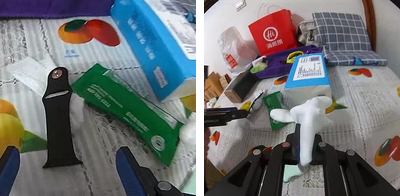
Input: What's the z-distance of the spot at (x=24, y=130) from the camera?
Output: Roughly 144 millimeters.
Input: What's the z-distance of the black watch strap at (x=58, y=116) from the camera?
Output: Roughly 150 millimeters.
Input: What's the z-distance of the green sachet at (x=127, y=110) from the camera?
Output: Roughly 177 millimeters.
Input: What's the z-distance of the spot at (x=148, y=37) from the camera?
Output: Roughly 198 millimeters.
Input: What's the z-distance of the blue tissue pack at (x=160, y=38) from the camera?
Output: Roughly 181 millimeters.
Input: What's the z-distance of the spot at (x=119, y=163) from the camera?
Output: Roughly 110 millimeters.
